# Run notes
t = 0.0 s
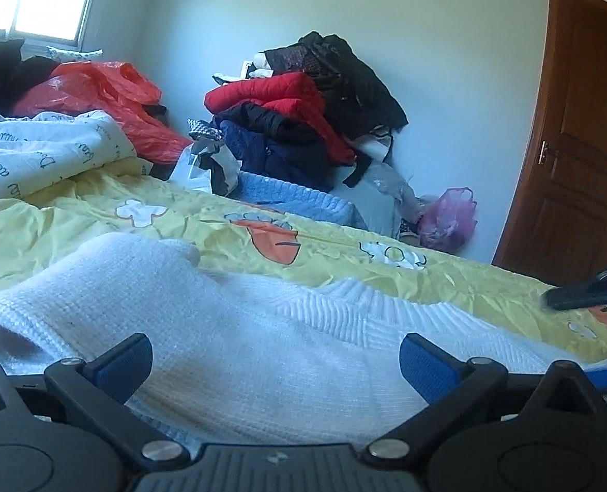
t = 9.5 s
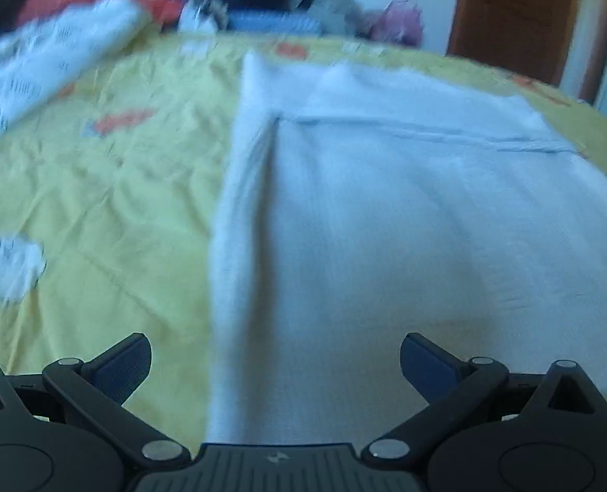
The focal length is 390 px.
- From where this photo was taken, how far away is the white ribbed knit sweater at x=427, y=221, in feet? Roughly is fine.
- Maybe 1 ft.
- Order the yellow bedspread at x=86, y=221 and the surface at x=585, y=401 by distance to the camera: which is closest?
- The surface at x=585, y=401 sits closer.
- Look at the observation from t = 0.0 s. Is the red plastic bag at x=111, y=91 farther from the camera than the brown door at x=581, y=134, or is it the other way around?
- I think the brown door.
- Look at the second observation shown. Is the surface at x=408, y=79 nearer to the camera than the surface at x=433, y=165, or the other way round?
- The surface at x=433, y=165 is closer.
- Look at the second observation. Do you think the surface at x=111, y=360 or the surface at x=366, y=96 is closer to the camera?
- The surface at x=111, y=360 is closer.
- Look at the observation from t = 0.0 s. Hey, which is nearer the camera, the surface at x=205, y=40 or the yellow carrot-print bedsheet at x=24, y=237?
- Going with the yellow carrot-print bedsheet at x=24, y=237.
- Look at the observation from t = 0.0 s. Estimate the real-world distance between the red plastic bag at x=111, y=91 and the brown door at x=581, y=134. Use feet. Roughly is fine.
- approx 8 ft
